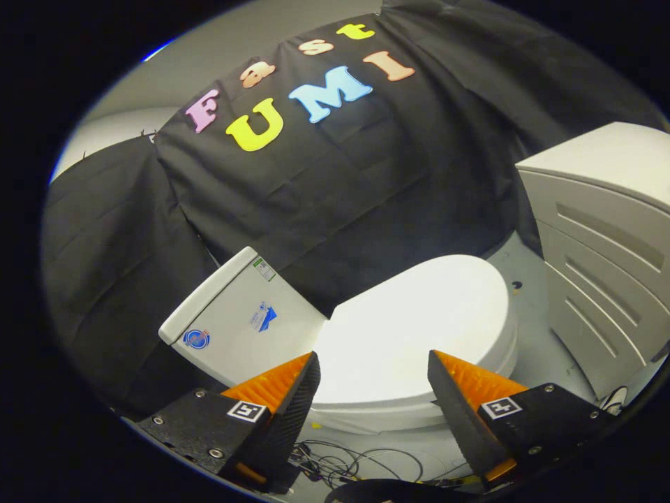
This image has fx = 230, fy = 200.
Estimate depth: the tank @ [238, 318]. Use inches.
I'd say 18 inches.
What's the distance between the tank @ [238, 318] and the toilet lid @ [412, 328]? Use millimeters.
Around 374 millimeters, point to point.
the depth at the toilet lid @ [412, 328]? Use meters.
About 0.35 meters.
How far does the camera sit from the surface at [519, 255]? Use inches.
The camera is 32 inches from the surface at [519, 255].
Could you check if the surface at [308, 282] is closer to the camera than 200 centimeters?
yes
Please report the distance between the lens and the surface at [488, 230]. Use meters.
It's 1.07 meters away.
